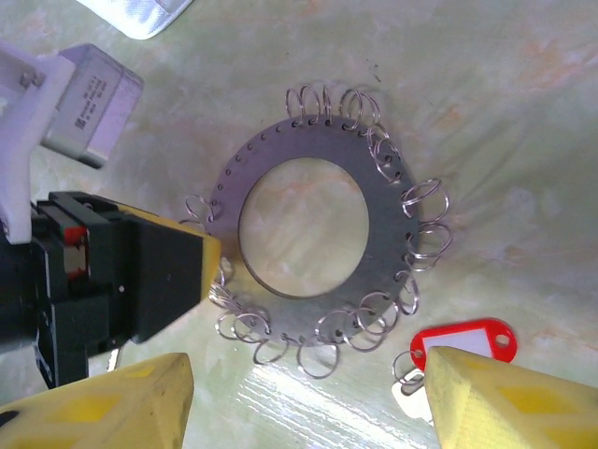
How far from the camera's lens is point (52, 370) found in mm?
137

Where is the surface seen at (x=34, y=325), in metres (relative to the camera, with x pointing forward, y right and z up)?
(0.140, -0.104, -0.039)

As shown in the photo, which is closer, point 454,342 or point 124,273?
point 124,273

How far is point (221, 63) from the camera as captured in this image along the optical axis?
265 millimetres

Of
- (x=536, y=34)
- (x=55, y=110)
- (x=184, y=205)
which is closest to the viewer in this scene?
(x=55, y=110)

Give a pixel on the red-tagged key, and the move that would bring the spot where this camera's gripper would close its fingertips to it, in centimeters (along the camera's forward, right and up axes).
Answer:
(462, 341), offset (8.4, 7.7, -2.1)

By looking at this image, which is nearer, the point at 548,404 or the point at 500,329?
the point at 548,404

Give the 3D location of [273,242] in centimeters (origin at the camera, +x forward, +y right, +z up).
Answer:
(22.9, -1.8, -1.1)

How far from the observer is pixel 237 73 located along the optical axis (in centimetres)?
25.8

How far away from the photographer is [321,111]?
0.744 ft

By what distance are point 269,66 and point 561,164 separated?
0.182 metres

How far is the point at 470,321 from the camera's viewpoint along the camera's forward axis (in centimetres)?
17.9

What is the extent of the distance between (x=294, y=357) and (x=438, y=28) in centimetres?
20.6

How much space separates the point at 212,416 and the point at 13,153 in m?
0.187

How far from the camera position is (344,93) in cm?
22.2

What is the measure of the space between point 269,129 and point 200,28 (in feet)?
0.366

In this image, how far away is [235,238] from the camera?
241 mm

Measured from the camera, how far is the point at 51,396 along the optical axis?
7.0cm

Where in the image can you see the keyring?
[374,235]
